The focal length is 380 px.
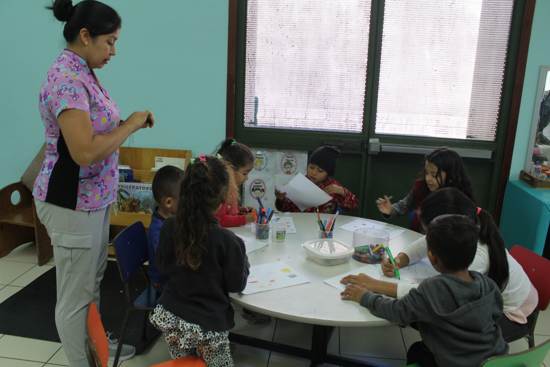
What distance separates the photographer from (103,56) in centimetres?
155

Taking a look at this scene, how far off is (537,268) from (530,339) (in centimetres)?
32

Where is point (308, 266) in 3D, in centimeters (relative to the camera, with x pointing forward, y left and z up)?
(163, -15, -36)

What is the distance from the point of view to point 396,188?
3.30 meters

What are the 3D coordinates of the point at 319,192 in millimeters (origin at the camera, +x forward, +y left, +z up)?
(2314, -273, -53)

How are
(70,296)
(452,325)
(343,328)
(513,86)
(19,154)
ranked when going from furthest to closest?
(19,154) > (513,86) > (343,328) > (70,296) > (452,325)

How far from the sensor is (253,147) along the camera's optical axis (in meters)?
3.38

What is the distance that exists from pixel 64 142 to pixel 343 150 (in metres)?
2.30

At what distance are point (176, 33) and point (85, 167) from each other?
2.12 m

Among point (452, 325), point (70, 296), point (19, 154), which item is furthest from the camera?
point (19, 154)

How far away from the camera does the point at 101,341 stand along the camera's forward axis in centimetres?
111

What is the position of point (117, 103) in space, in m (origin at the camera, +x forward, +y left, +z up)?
(3.38, 1.42, 0.72)

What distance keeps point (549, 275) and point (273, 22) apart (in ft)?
8.65

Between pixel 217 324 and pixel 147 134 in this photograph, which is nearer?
pixel 217 324

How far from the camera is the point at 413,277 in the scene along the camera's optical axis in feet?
5.14

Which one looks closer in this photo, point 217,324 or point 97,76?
point 217,324

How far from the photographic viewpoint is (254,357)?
6.79 feet

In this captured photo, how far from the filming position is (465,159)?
10.4 ft

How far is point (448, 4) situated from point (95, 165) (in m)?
2.89

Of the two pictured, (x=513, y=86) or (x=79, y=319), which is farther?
(x=513, y=86)

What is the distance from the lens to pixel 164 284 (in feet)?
6.24

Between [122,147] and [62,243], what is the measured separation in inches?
80.2

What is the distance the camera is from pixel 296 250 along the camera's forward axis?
1.80 meters
